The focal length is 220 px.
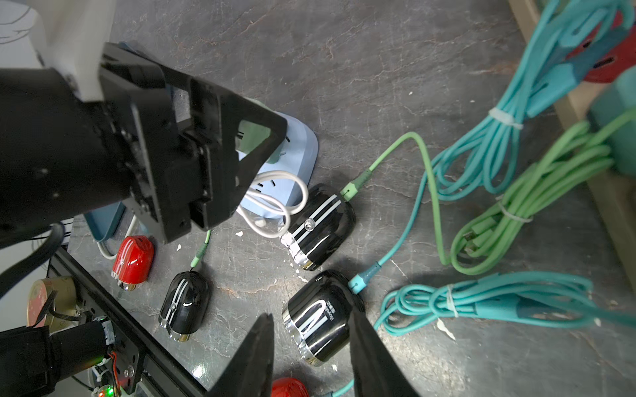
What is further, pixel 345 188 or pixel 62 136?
pixel 345 188

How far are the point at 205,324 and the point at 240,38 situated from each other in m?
0.353

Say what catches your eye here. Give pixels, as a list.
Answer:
- teal cable (368, 275)
- green cable (350, 191)

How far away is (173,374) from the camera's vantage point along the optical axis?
12.02 inches

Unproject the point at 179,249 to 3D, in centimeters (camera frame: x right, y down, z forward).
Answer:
(-19.1, 7.1, 32.2)

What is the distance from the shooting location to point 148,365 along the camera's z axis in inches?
12.97

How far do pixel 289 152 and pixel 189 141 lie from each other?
0.117 m

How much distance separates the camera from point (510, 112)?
0.118 meters

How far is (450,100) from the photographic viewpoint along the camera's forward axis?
0.598ft

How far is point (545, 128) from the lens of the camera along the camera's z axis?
0.155 meters

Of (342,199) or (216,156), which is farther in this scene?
(342,199)

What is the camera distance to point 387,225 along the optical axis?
197 mm

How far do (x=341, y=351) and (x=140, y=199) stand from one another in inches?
7.86

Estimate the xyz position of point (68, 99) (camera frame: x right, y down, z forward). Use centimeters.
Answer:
(-9.0, -3.4, 8.3)

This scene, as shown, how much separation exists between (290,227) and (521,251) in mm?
173

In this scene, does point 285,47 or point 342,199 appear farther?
point 285,47

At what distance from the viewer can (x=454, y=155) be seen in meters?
0.148

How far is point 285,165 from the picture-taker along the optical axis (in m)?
0.213
